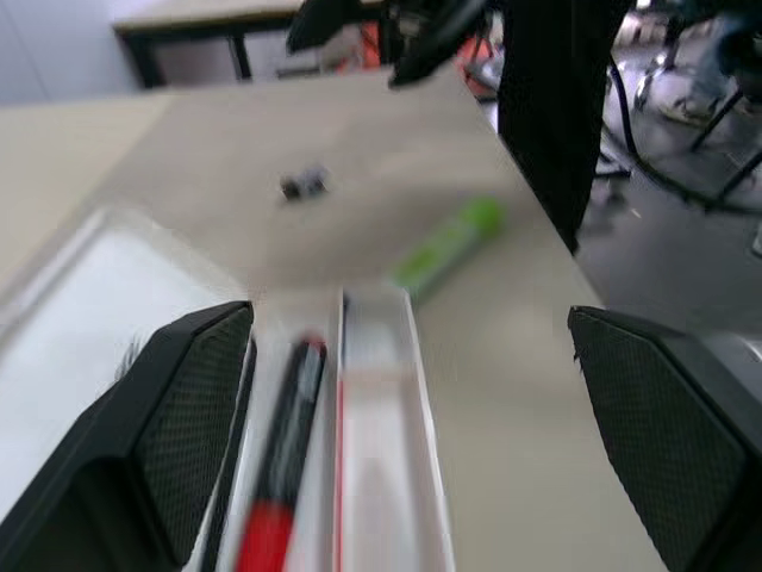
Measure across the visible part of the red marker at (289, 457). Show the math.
True span: about 1.5 cm
Endpoints: (266, 451), (304, 461)
Apparent span = sqrt((304 - 266)^2 + (461 - 451)^2) = 39 px
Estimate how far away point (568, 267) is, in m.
0.275
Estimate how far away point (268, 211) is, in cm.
35.4
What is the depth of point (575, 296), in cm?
25.6
